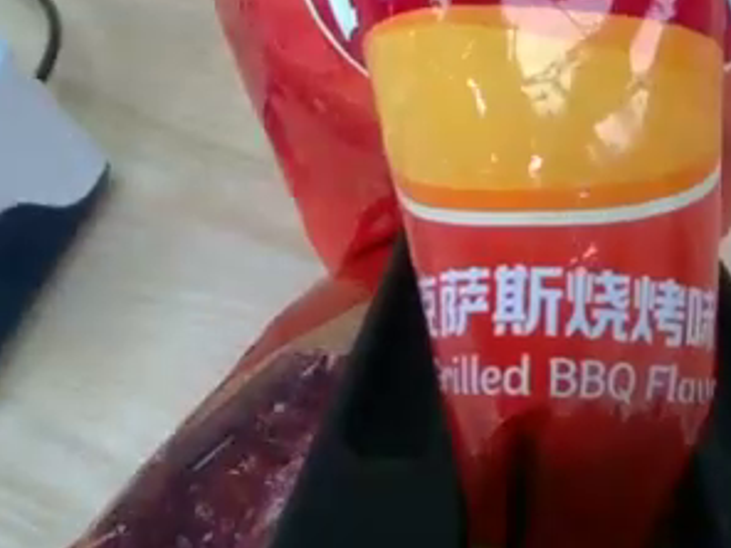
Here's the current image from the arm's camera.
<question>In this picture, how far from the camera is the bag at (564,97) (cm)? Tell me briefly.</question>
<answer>Roughly 6.4 centimetres from the viewpoint.</answer>
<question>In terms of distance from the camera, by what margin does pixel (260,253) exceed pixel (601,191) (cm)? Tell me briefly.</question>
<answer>Around 23.1 centimetres deeper.</answer>
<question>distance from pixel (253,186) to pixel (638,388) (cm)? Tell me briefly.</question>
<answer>Estimated: 25.8 centimetres.</answer>
